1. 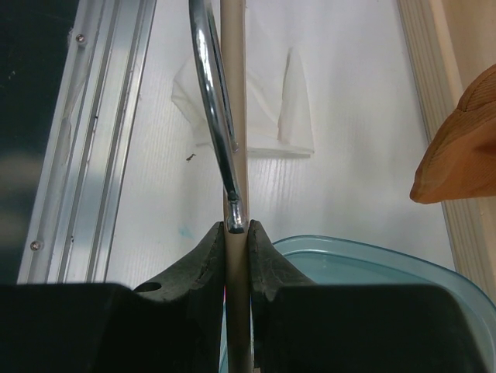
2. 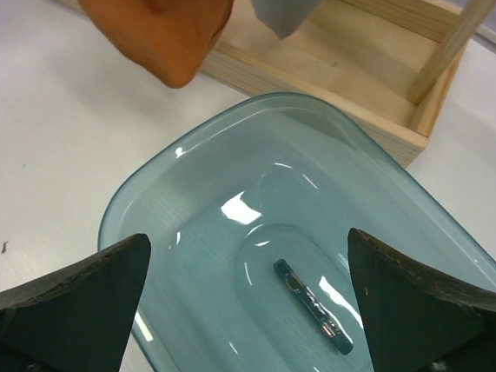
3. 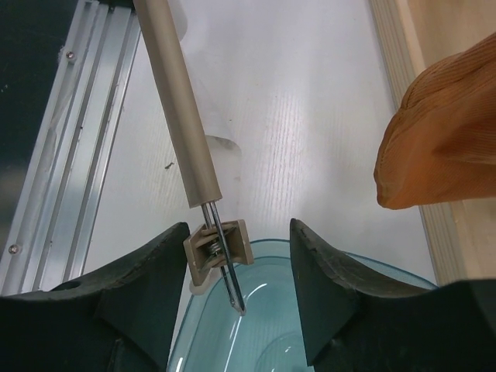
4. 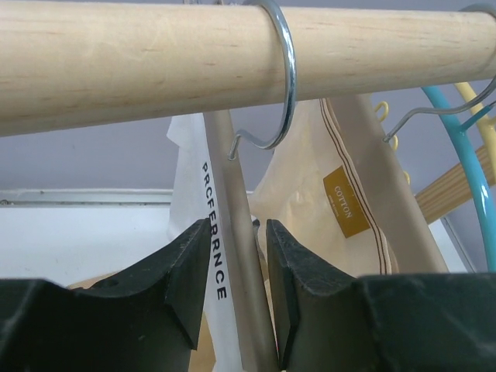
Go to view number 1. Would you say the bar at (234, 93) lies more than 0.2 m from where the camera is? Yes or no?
No
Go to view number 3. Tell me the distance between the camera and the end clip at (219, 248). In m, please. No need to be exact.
0.13 m
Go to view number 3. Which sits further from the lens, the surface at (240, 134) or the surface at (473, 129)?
The surface at (240, 134)
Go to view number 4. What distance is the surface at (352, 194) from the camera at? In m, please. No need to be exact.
0.25 m
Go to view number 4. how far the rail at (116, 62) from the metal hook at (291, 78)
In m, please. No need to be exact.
0.04 m
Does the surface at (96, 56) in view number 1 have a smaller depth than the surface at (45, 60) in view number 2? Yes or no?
Yes
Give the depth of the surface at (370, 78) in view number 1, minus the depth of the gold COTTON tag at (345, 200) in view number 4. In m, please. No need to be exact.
0.13 m
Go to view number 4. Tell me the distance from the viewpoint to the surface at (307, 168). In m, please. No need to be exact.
0.30 m
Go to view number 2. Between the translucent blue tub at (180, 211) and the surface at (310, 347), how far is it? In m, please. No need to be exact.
0.18 m
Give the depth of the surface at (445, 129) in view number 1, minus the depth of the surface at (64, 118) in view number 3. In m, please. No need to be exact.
-0.17 m
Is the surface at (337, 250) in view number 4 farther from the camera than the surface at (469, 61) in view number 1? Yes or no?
No
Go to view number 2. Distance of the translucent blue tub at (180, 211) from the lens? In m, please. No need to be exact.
0.35 m
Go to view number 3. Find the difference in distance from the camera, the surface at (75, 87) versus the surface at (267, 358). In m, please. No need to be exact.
0.05 m
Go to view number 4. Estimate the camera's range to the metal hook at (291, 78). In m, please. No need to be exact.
0.08 m
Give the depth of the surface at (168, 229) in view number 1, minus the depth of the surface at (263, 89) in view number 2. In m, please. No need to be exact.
-0.07 m
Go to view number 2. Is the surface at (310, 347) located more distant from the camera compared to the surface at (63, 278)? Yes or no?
Yes
